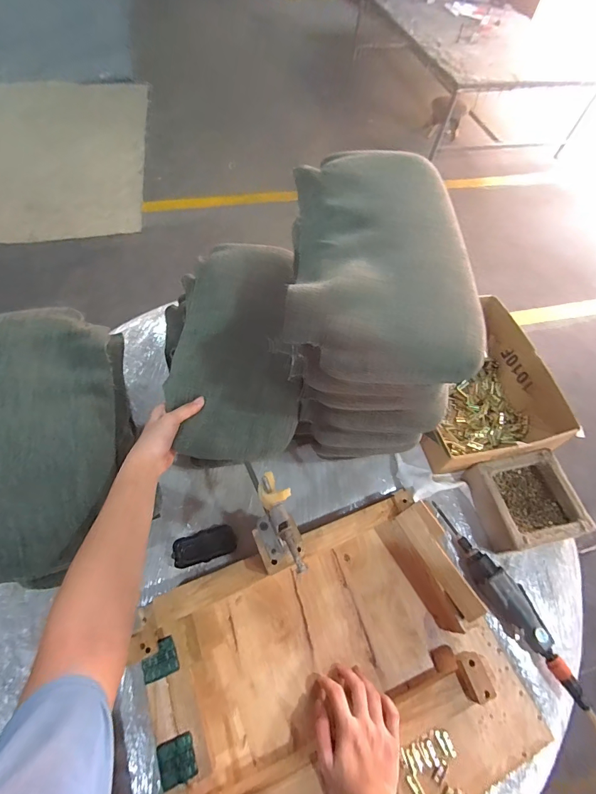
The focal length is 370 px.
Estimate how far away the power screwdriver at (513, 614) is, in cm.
65.7
